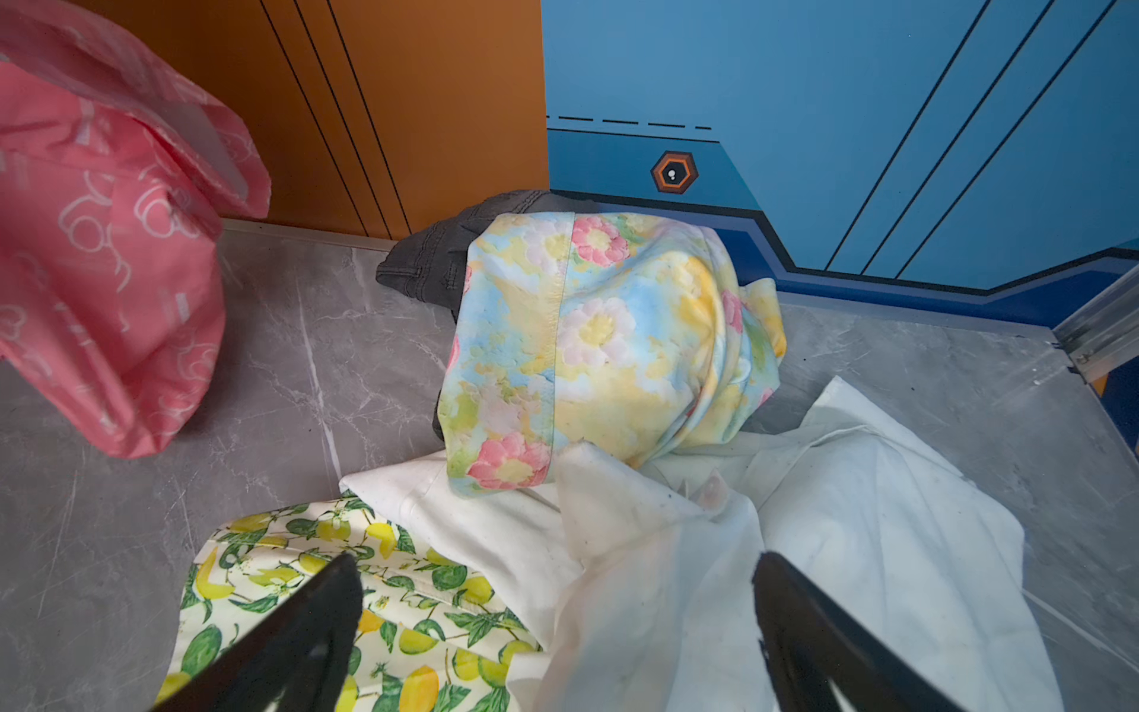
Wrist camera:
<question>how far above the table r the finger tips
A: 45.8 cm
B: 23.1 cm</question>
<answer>B</answer>
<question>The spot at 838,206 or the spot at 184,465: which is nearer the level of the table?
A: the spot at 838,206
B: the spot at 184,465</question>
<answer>B</answer>
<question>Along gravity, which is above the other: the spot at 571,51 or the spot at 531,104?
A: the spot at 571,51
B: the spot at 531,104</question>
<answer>A</answer>
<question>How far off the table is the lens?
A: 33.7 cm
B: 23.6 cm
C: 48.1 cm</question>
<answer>A</answer>
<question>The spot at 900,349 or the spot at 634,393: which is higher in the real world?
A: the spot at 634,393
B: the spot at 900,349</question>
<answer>A</answer>
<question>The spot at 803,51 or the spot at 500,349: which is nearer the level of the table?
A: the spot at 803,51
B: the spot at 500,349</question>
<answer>B</answer>
